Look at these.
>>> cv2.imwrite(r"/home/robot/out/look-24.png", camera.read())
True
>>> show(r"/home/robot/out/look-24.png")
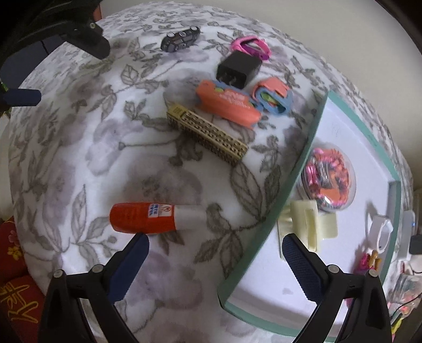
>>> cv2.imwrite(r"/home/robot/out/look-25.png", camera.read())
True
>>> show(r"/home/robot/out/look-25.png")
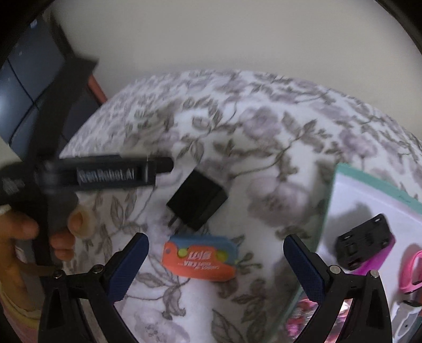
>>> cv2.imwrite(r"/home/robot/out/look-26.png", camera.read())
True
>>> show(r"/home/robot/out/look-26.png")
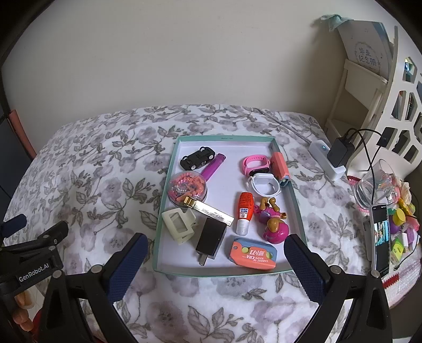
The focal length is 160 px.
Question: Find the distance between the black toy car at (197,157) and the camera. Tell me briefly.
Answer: It's about 13.4 inches away.

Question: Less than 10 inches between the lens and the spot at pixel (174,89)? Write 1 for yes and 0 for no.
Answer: 0

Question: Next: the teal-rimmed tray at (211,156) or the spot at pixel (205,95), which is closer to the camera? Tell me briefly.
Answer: It's the teal-rimmed tray at (211,156).

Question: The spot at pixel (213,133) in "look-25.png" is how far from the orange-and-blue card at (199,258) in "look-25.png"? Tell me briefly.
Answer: roughly 7.0 inches

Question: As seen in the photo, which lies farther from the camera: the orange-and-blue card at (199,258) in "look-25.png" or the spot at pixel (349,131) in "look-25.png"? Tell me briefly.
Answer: I think the spot at pixel (349,131) in "look-25.png".

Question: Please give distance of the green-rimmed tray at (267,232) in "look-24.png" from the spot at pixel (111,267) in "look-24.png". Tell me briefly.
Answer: The distance is about 4.0 inches.

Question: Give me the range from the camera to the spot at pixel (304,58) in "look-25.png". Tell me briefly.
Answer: It's 9.9 inches away.

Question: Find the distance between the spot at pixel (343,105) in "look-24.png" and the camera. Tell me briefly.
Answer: That's 7.0 inches.

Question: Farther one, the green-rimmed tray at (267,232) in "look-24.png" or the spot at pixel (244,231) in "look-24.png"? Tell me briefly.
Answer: The spot at pixel (244,231) in "look-24.png", by depth.

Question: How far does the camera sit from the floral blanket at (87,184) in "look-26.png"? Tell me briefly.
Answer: Looks like 13.2 inches.

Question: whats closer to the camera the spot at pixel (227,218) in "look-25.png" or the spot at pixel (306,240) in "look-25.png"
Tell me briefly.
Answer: The spot at pixel (306,240) in "look-25.png", I think.

